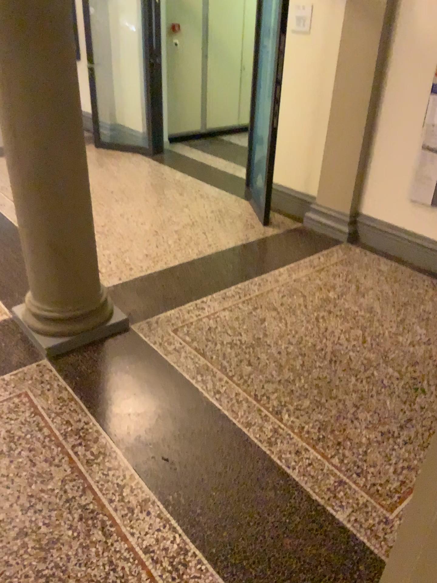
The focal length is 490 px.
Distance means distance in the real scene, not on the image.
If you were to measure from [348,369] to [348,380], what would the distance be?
0.32 ft

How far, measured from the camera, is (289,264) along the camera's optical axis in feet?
12.7

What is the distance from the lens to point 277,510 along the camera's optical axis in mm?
1952

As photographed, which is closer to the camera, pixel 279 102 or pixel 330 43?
pixel 330 43

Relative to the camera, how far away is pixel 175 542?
1808 millimetres

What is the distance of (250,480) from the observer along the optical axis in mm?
2078

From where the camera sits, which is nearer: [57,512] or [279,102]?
[57,512]

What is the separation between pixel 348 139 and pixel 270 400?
252 cm

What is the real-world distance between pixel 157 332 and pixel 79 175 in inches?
40.7

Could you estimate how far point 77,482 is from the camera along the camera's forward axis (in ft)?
6.68

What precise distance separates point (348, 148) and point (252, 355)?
2.18 metres

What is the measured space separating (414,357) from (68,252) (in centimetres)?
205

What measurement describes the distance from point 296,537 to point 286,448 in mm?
434

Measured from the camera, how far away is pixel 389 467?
2154 millimetres

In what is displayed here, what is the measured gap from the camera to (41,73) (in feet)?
7.23

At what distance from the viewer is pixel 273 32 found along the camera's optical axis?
445 cm

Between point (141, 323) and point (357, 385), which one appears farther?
point (141, 323)

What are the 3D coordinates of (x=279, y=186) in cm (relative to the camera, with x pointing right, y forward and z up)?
(63, 492, 99)

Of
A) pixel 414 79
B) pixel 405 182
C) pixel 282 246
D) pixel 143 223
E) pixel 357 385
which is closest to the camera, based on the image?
pixel 357 385

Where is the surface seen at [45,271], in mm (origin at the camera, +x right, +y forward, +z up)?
(-940, 2662, 77)

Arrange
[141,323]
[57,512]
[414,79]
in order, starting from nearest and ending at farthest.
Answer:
1. [57,512]
2. [141,323]
3. [414,79]

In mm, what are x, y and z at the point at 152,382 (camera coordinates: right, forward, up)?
(-348, 2605, -520)

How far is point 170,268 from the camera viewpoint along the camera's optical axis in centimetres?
373
